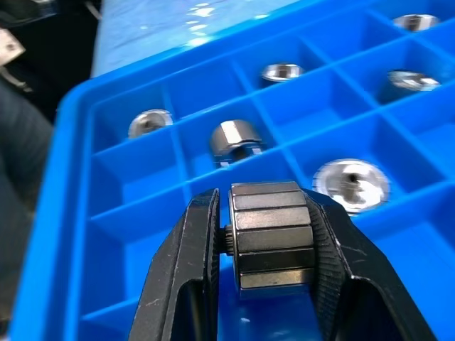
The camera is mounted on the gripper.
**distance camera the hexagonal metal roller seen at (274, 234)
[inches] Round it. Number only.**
3

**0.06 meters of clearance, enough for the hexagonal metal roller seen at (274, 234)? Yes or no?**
yes

